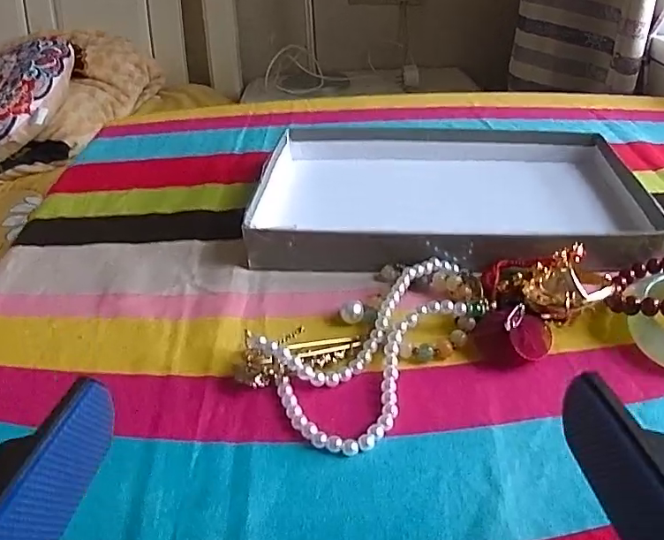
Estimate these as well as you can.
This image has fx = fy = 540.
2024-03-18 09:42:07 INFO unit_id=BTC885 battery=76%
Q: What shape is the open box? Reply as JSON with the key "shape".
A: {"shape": "rectangular"}
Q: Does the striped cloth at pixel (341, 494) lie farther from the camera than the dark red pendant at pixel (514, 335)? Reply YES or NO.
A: NO
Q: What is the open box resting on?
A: a colourful striped cloth
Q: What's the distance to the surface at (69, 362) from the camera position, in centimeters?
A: roughly 29.3 cm
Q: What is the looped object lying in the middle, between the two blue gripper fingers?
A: a string of white pearl-like beads
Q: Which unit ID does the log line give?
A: BTC885
